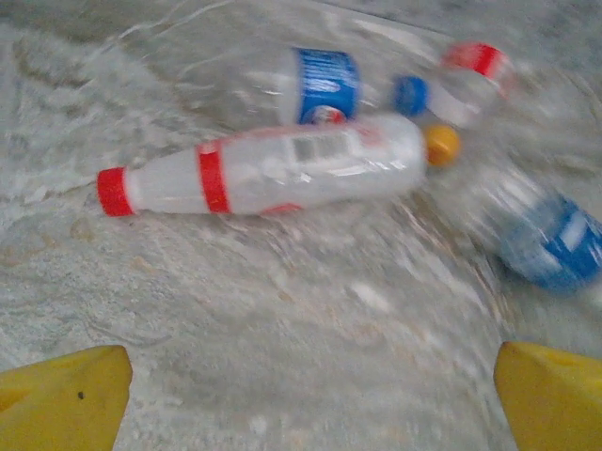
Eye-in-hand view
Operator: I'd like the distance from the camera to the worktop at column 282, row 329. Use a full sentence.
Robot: The estimated depth of the worktop at column 282, row 329 from the camera is 250 millimeters.
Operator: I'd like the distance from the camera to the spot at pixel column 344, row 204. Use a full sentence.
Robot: The estimated depth of the spot at pixel column 344, row 204 from the camera is 285 millimeters.
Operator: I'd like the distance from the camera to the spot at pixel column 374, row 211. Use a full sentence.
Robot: The estimated depth of the spot at pixel column 374, row 211 from the camera is 290 millimeters.
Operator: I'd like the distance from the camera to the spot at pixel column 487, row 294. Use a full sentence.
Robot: The estimated depth of the spot at pixel column 487, row 294 from the camera is 296 millimeters.
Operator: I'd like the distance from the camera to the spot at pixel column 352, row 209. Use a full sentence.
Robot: The estimated depth of the spot at pixel column 352, row 209 from the camera is 286 millimeters.
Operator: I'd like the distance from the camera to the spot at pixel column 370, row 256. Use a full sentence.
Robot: The estimated depth of the spot at pixel column 370, row 256 from the camera is 279 millimeters.
